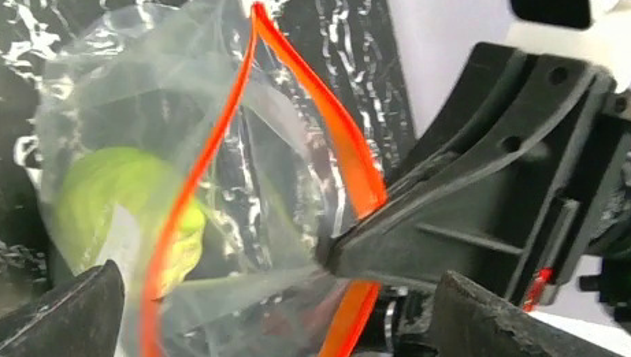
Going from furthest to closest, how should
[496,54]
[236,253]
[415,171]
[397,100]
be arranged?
1. [397,100]
2. [496,54]
3. [415,171]
4. [236,253]

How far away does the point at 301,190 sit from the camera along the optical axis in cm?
20.3

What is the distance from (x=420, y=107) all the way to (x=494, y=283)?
1.995ft

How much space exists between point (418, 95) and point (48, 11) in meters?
0.52

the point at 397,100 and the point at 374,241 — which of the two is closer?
the point at 374,241

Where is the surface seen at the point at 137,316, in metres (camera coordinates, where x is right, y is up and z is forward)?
(-0.061, -0.047, 0.198)

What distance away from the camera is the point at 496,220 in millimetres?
239

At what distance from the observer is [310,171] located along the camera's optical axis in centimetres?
20.3

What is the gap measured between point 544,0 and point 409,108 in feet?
1.78

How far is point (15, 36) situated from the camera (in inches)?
15.03

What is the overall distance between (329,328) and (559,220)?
9.8 cm

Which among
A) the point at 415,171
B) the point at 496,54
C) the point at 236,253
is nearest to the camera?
the point at 236,253

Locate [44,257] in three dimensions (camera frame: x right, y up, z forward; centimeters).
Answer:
(-18.1, -5.3, 38.4)

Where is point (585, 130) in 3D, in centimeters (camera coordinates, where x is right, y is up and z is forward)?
(10.3, 1.8, 23.3)

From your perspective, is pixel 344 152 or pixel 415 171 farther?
pixel 415 171

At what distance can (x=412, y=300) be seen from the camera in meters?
0.57

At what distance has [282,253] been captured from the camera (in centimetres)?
20.5

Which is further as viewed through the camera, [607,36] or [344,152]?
[607,36]

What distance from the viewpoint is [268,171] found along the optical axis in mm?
200

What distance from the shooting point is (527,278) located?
0.772 feet

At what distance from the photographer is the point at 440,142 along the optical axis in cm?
23.8

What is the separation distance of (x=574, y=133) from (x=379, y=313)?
1.320ft

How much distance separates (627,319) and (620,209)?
0.09 metres
